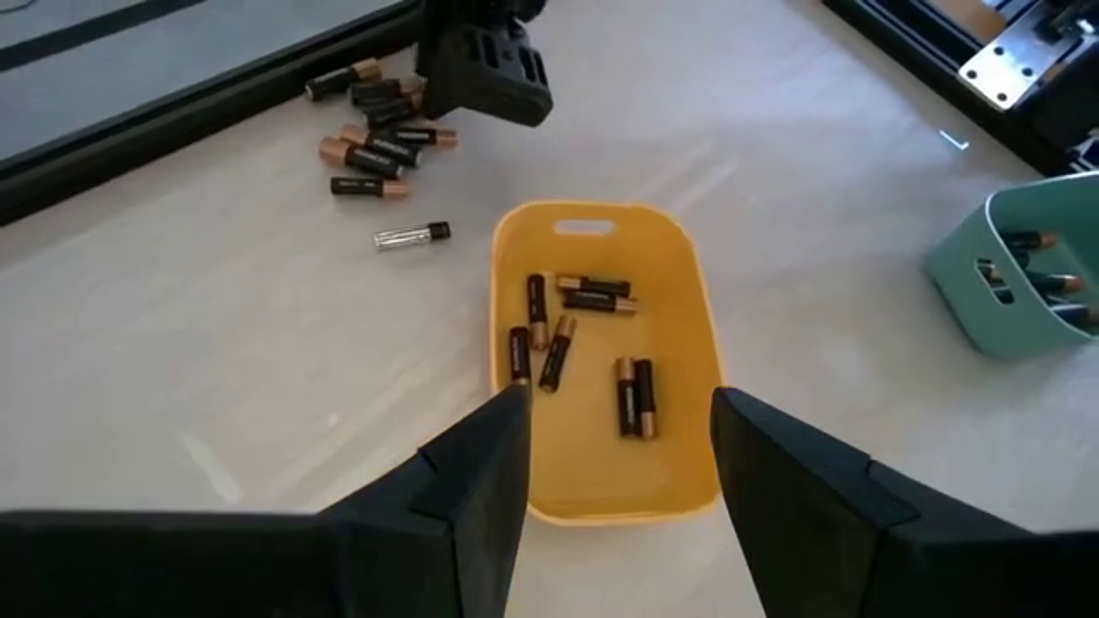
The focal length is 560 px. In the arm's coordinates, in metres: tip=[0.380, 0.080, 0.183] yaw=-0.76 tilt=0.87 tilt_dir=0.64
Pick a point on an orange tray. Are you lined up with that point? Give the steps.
Orange tray: at (608, 479)
Spot straight below the gripper: (501, 535)
Error right in the image ≈ 0.052 m
Error up in the image ≈ 0.028 m
Image right, in the arm's axes = (cos(yaw), sin(yaw)) = (cos(-0.76), sin(-0.76)) = (0.725, -0.689)
Image up, in the arm's axes = (-sin(yaw), cos(yaw)) = (0.689, 0.725)
Move = error right × image right + error up × image up = 0.052 × (0.725, -0.689) + 0.028 × (0.689, 0.725) = (0.057, -0.016) m
Target = tip + move = (0.380, 0.080) + (0.057, -0.016) = (0.437, 0.064) m
Distance to move = √(0.057² + (-0.016)²) = 0.059 m
Lined up (within 0.02 m)? 0.059 ≥ 0.02, so no
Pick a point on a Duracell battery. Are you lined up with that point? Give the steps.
Duracell battery: at (340, 153)
Spot straight below the gripper: (501, 535)
Error right in the image ≈ -0.109 m
Error up in the image ≈ 0.209 m
Image right, in the arm's axes = (cos(yaw), sin(yaw)) = (cos(-0.76), sin(-0.76)) = (0.725, -0.689)
Image up, in the arm's axes = (-sin(yaw), cos(yaw)) = (0.689, 0.725)
Move = error right × image right + error up × image up = -0.109 × (0.725, -0.689) + 0.209 × (0.689, 0.725) = (0.065, 0.227) m
Target = tip + move = (0.380, 0.080) + (0.065, 0.227) = (0.445, 0.307) m
Distance to move = √(0.065² + 0.227²) = 0.236 m
Lined up (within 0.02 m)? 0.236 ≥ 0.02, so no
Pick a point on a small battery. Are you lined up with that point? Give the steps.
Small battery: at (521, 333)
Spot straight below the gripper: (501, 535)
Error right in the image ≈ 0.004 m
Error up in the image ≈ 0.100 m
Image right, in the arm's axes = (cos(yaw), sin(yaw)) = (cos(-0.76), sin(-0.76)) = (0.725, -0.689)
Image up, in the arm's axes = (-sin(yaw), cos(yaw)) = (0.689, 0.725)
Move = error right × image right + error up × image up = 0.004 × (0.725, -0.689) + 0.100 × (0.689, 0.725) = (0.072, 0.070) m
Target = tip + move = (0.380, 0.080) + (0.072, 0.070) = (0.452, 0.150) m
Distance to move = √(0.072² + 0.070²) = 0.100 m
Lined up (within 0.02 m)? 0.100 ≥ 0.02, so no
